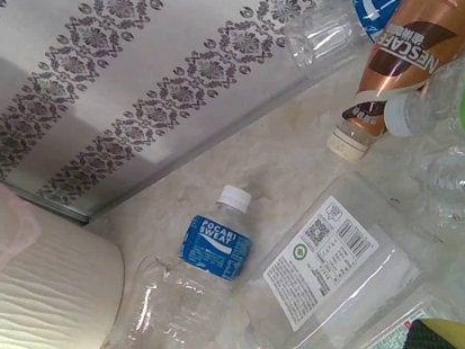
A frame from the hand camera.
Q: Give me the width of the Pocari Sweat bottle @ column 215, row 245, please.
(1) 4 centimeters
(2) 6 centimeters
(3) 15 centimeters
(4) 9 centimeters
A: (2) 6 centimeters
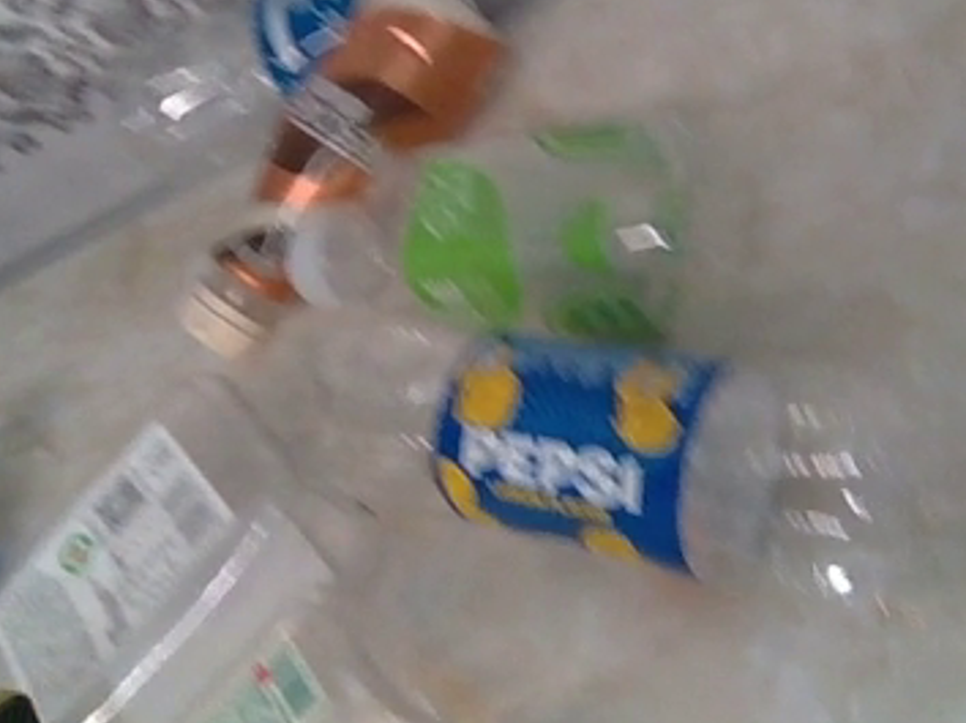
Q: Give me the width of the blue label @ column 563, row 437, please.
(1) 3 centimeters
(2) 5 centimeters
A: (2) 5 centimeters
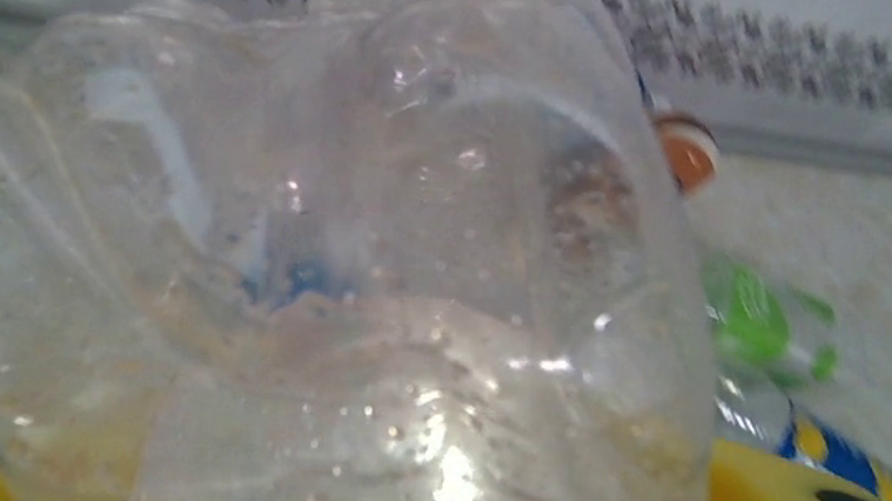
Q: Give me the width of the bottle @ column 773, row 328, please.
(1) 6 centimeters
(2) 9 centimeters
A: (1) 6 centimeters
